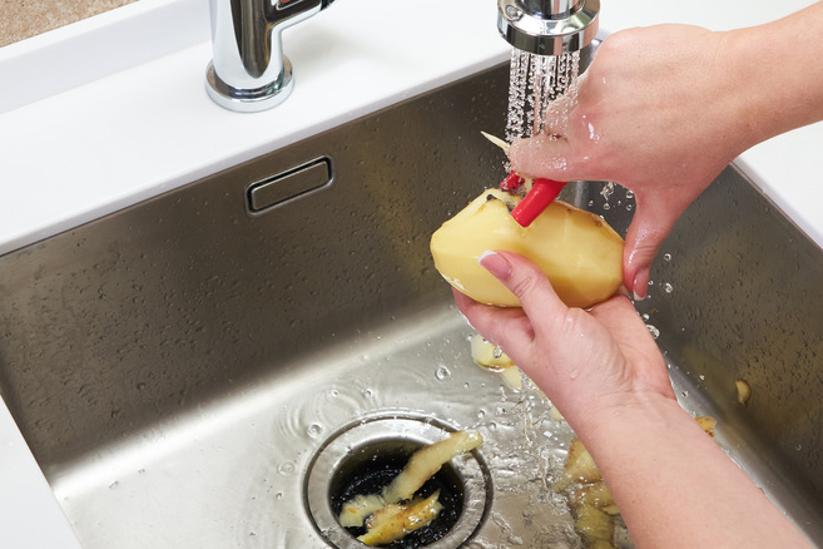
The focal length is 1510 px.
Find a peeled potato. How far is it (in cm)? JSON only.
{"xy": [540, 242], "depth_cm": 78.5}
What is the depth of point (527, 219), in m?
0.782
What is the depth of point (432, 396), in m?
0.980
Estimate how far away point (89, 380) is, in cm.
90.4
